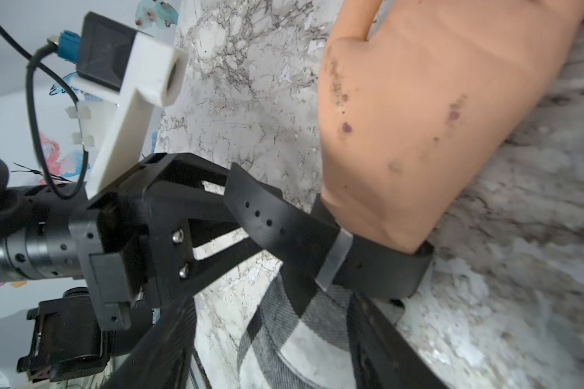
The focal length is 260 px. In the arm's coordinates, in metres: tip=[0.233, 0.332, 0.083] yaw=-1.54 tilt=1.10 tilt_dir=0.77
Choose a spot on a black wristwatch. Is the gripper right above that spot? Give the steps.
Black wristwatch: at (340, 258)
Spot straight below the gripper: (381, 285)
Offset right in the image ≈ 0.015 m, ignoring height (the point only appears left of the landing spot because of the viewpoint)
Offset up in the image ≈ 0.016 m
Image right, in the arm's axes = (cos(yaw), sin(yaw)) = (cos(-1.54), sin(-1.54)) = (0.031, -1.000)
Image up, in the arm's axes = (-sin(yaw), cos(yaw)) = (1.000, 0.031)
Move = offset right × image right + offset up × image up = 0.015 × (0.031, -1.000) + 0.016 × (1.000, 0.031) = (0.016, -0.015) m
Target = tip + move = (0.233, 0.332) + (0.016, -0.015) = (0.249, 0.317) m
Length of the move = √(0.016² + (-0.015)²) = 0.022 m
Lined up (within 0.02 m)? 0.022 ≥ 0.02, so no
